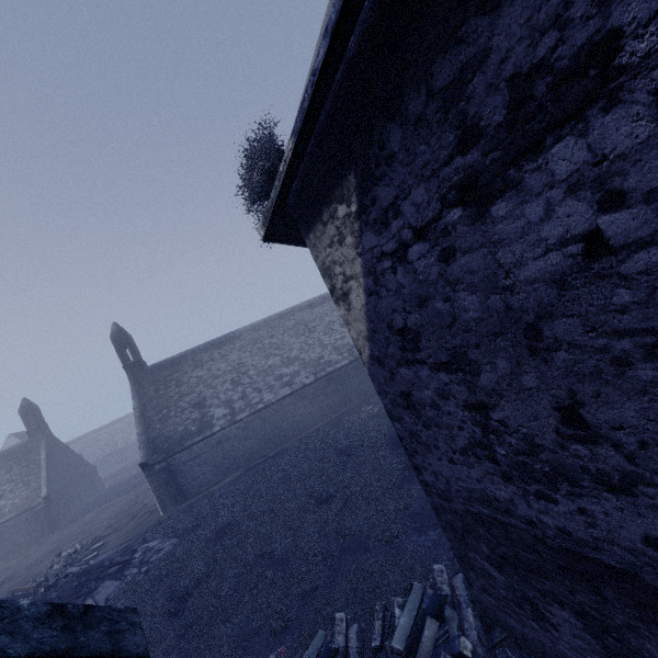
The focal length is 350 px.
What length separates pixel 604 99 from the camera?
67.6 inches

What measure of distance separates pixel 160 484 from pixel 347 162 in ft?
73.3

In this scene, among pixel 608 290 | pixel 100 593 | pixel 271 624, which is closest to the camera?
pixel 608 290

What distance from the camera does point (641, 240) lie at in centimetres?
181

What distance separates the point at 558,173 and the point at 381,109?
1.67 m

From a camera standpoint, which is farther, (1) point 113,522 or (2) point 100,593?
(1) point 113,522

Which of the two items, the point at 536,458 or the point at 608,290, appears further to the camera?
the point at 536,458

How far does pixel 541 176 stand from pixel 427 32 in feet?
4.20

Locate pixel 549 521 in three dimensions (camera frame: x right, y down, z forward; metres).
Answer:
(2.10, 1.83, 3.25)

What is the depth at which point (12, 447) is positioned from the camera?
1443 inches

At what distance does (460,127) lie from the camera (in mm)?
2460

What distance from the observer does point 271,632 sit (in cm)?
717

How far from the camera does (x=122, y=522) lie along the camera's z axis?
2319 centimetres

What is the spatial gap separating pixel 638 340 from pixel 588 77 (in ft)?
4.72

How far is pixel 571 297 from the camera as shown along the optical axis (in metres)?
2.24

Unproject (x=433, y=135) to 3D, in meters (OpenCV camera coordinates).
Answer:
(0.80, -1.47, 2.68)

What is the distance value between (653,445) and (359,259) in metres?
3.19

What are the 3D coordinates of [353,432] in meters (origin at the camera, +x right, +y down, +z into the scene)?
(1.24, 5.11, 17.16)

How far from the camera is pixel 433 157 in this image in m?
2.76

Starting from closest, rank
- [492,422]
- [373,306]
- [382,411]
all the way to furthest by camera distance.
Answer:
[492,422]
[373,306]
[382,411]

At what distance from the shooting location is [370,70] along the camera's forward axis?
2.98 metres

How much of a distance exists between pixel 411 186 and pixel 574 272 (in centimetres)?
152

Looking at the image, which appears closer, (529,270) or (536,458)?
(529,270)
